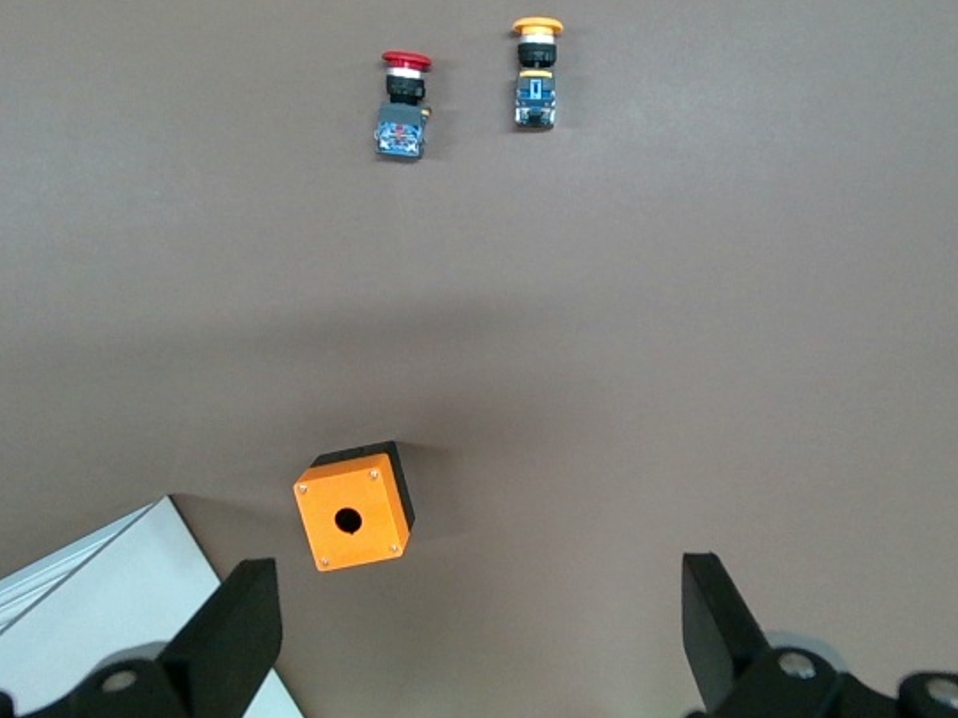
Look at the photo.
Operator: Range to the orange-capped switch @ (357, 515)?
Robot: Roughly 21.8 inches.
Operator: Please check if the orange-capped switch @ (357, 515)'s width goes beyond 1.3 inches.
Robot: Yes.
